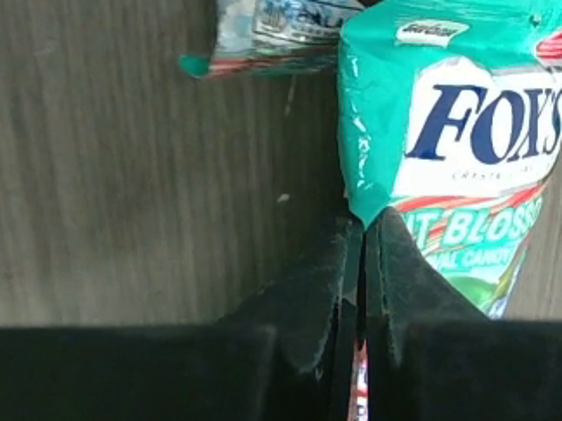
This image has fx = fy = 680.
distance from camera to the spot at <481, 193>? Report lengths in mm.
164 mm
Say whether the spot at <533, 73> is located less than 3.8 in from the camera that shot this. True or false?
false
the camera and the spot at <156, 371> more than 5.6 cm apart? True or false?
false
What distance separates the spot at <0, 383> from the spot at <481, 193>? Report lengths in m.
0.143 m
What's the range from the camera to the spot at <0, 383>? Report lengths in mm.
36 mm
